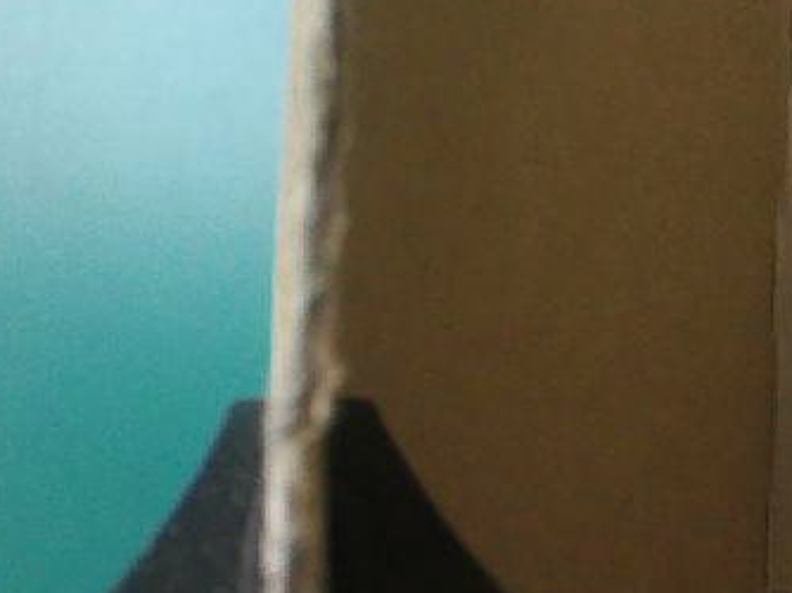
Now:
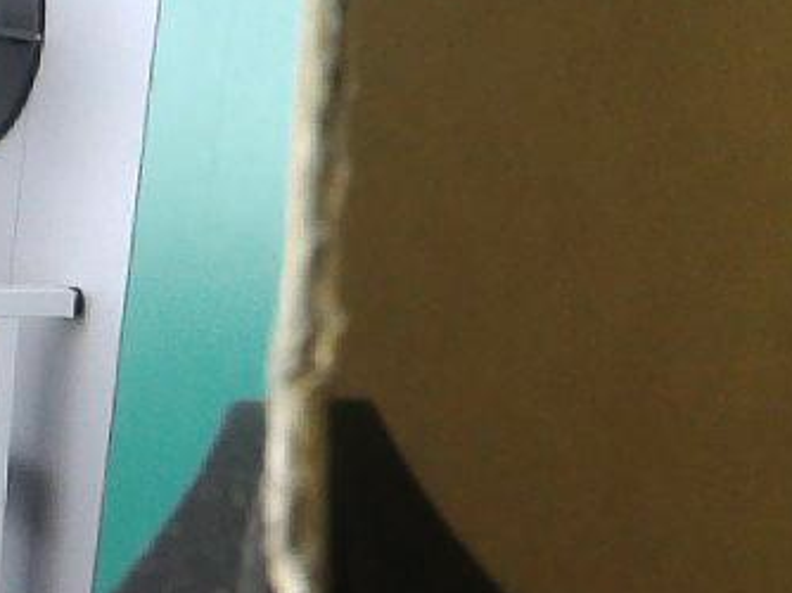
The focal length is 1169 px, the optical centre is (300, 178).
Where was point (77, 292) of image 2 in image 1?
out of view
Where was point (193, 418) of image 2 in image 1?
[19, 373]
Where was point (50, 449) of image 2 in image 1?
out of view
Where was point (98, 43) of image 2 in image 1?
out of view
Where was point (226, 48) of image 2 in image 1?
[42, 13]
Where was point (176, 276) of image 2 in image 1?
out of view
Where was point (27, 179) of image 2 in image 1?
out of view
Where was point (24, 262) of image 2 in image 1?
out of view
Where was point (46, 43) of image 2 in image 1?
out of view
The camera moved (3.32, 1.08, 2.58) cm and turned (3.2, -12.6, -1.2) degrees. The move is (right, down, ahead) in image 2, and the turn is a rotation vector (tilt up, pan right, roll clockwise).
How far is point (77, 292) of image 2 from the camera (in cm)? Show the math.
In image 1: out of view, so can't triangulate
Depth by eye ≈ 212.8 cm
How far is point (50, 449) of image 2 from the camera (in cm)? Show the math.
In image 1: out of view, so can't triangulate
Depth by eye ≈ 215.6 cm
